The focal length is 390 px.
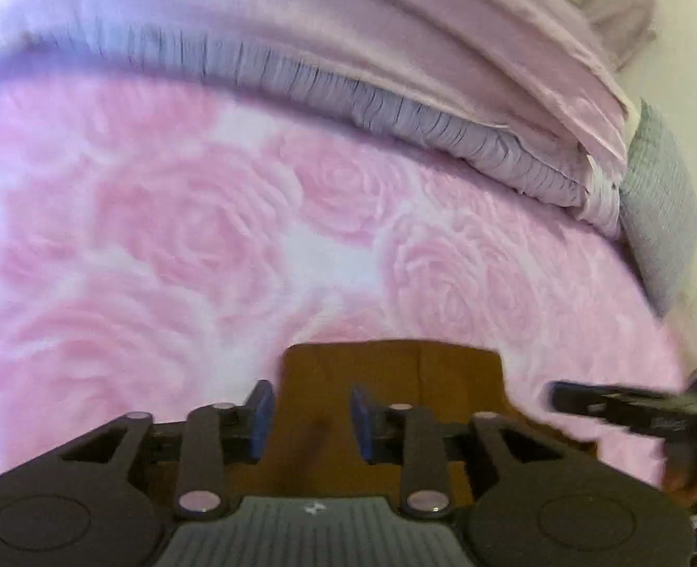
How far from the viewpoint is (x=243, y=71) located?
0.281 metres

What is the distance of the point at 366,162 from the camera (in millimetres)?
347

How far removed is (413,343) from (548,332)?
232mm

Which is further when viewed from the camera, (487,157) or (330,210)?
(487,157)

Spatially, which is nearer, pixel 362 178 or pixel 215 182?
pixel 215 182

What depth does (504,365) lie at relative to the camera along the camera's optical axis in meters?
0.320

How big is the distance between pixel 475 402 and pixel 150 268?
0.752 ft

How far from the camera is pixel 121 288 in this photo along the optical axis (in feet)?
0.584

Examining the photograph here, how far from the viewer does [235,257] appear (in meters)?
0.226

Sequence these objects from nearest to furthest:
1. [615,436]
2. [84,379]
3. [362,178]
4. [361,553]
[361,553]
[84,379]
[362,178]
[615,436]

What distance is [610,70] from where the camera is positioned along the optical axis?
0.344 meters

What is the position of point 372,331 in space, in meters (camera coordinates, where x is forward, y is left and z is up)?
(0.256, -0.016, -0.031)

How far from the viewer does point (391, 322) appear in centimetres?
26.9

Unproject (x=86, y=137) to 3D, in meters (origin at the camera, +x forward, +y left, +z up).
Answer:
(0.204, 0.172, 0.100)

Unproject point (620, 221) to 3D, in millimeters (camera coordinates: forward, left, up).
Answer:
(690, -599, 138)

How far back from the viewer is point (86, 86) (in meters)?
0.220

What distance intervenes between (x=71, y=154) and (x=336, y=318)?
0.206m

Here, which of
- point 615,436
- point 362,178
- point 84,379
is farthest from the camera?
point 615,436

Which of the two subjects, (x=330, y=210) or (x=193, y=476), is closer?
(x=193, y=476)

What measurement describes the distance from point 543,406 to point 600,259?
454mm

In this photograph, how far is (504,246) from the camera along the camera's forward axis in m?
0.417

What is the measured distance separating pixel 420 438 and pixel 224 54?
0.997 ft
